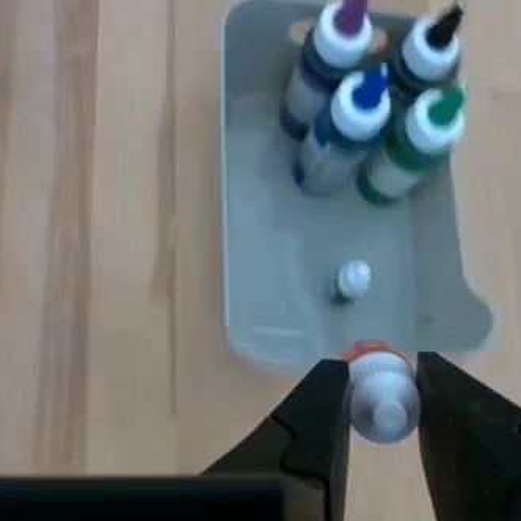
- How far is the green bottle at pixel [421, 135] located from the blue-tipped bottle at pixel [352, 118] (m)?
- around 0.038 m
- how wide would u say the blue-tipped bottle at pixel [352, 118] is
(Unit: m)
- around 0.032 m
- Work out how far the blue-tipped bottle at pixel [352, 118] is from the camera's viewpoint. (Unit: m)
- around 0.248 m
